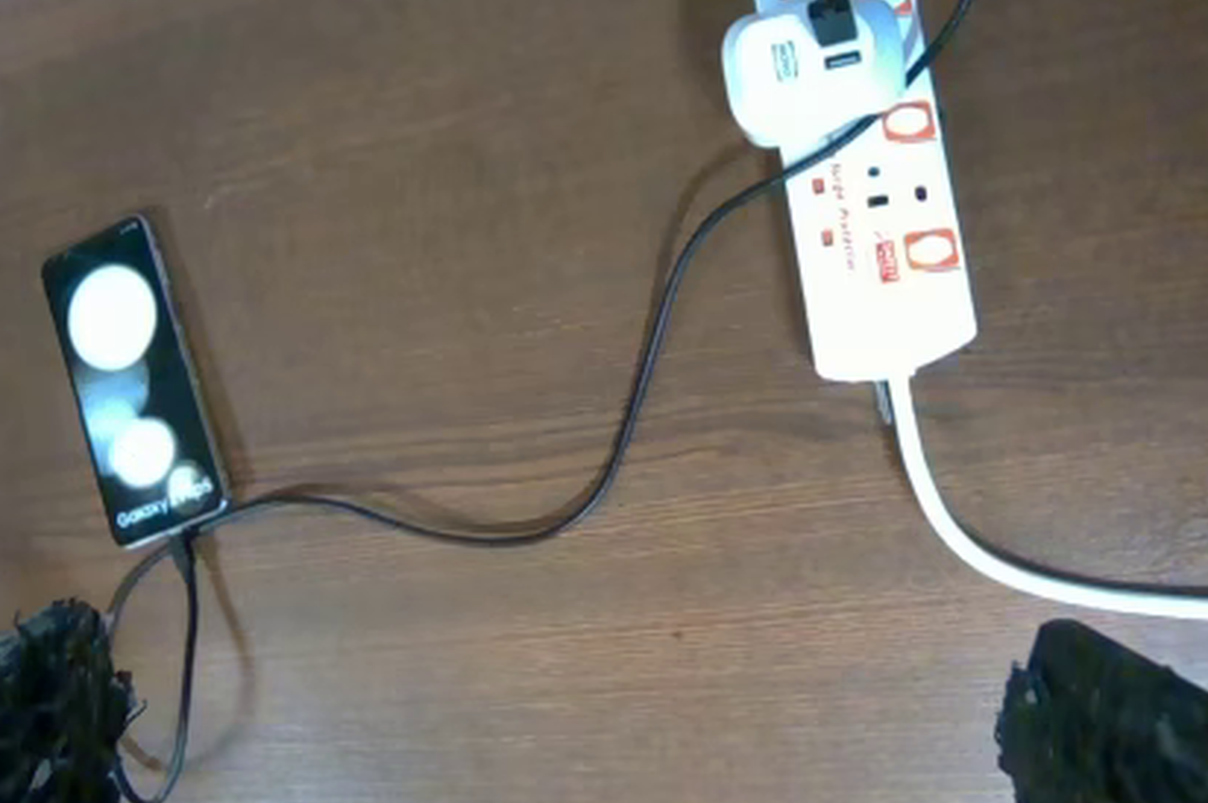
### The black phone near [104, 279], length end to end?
16.5cm.

